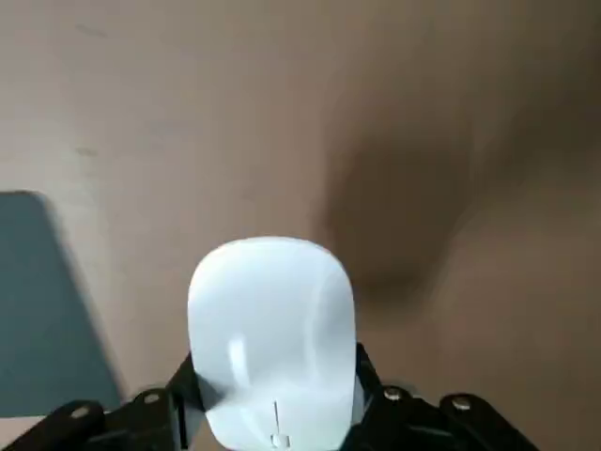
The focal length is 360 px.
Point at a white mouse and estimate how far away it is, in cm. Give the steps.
Position in the image: (272, 309)
Opposite edges: (191, 343), (355, 343)
Size in pixels = 355 − 191 = 164 px
Actual size ≈ 5.7 cm
Depth = focal length × actual size / size in pixels = 360 × 5.7 / 164 = 12.5 cm
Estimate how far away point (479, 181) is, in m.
0.182
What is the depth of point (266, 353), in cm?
12.7
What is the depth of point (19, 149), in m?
0.176
